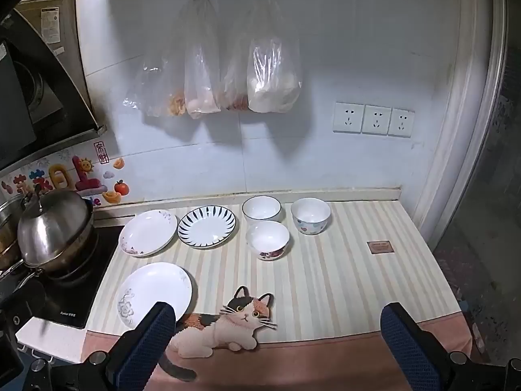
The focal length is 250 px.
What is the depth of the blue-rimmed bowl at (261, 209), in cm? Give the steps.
True size ≈ 11.8 cm
Edges: (242, 212), (281, 205)
Size in pixels = √((281 − 242)² + (212 − 205)²) = 40 px
Depth = focal length × true size ÷ size in pixels = 250 × 11.8 ÷ 40 = 73.8 cm
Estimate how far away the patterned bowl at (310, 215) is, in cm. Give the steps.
True size ≈ 11.8 cm
Edges: (309, 197), (313, 235)
Size in pixels = √((313 − 309)² + (235 − 197)²) = 38 px
Depth = focal length × true size ÷ size in pixels = 250 × 11.8 ÷ 38 = 77.6 cm
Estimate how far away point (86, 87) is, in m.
0.469
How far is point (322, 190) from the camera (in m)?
0.805
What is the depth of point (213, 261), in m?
0.650
